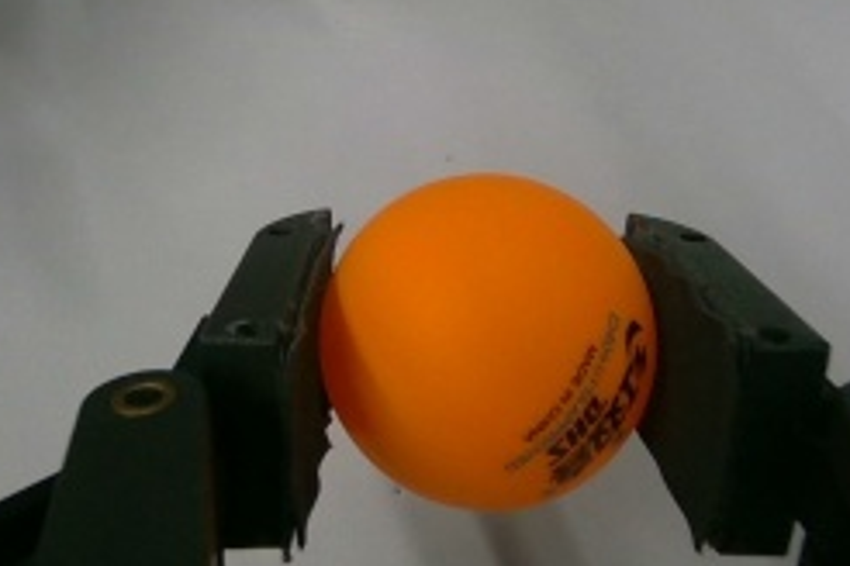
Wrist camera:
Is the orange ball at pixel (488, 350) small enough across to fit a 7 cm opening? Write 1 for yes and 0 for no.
1
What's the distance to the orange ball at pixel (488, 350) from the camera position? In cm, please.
6
